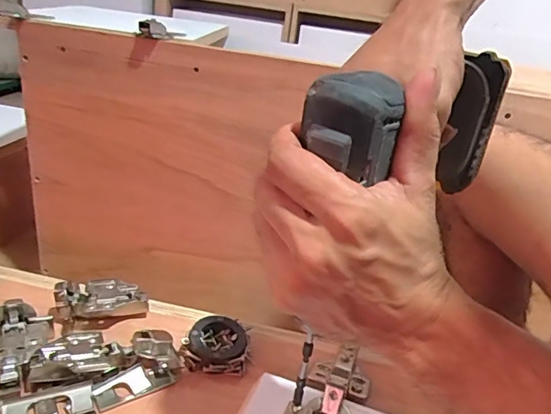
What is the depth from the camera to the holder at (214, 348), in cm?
43.3
